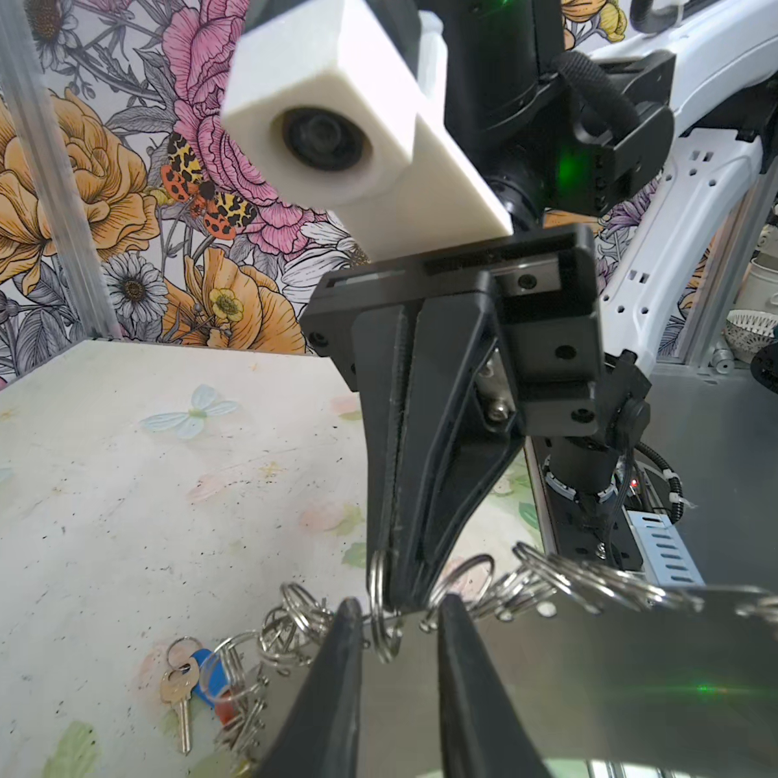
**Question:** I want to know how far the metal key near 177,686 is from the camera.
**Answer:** Somewhere near 29.8 cm.

